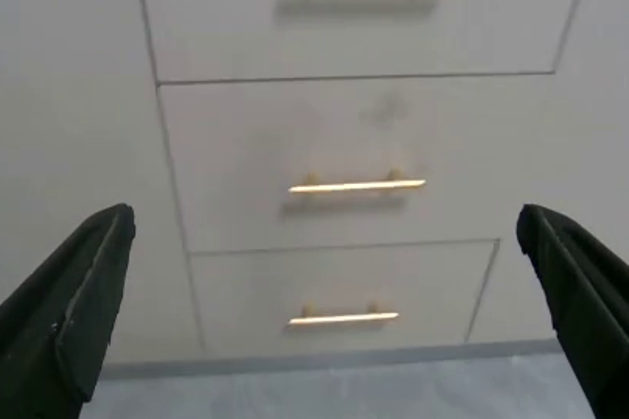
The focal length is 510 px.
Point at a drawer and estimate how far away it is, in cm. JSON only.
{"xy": [251, 22], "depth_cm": 45.7}
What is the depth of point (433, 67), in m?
0.50
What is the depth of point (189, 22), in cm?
45.3
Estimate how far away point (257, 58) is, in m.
0.48
